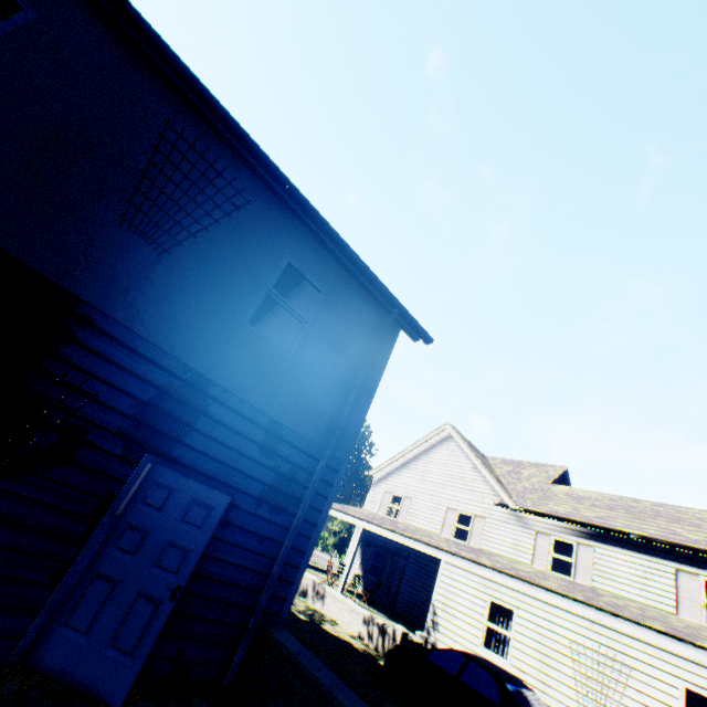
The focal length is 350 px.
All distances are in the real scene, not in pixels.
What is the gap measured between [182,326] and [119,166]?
2.20 meters

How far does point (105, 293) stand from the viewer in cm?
440

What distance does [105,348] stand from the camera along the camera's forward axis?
4.35 meters

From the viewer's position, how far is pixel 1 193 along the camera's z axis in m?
3.85

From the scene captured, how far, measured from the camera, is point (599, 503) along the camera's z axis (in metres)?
17.4

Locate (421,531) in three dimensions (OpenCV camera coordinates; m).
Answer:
(3.64, 9.57, 18.95)

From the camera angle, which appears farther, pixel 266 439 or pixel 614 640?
pixel 614 640

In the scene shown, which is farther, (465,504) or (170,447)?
(465,504)

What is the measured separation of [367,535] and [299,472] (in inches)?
791

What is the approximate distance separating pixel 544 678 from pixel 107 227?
15.4 meters

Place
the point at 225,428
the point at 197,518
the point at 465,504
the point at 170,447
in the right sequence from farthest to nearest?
the point at 465,504 > the point at 225,428 > the point at 170,447 > the point at 197,518

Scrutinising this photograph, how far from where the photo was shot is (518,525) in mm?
17781

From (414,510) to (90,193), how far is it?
22.4 m

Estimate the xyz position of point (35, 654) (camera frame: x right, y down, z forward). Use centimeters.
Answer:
(-333, 315, 370)

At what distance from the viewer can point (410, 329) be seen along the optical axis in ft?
26.6

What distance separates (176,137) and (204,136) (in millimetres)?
457

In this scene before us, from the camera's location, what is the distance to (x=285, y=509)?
578 centimetres

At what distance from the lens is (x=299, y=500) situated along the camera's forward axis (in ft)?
19.6

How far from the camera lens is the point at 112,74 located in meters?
4.66

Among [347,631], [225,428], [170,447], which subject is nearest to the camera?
[170,447]

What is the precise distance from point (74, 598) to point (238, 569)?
1939 millimetres

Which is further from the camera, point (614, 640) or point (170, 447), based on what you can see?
point (614, 640)

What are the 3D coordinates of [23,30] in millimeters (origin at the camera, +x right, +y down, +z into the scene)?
(-3822, -3746, 4098)
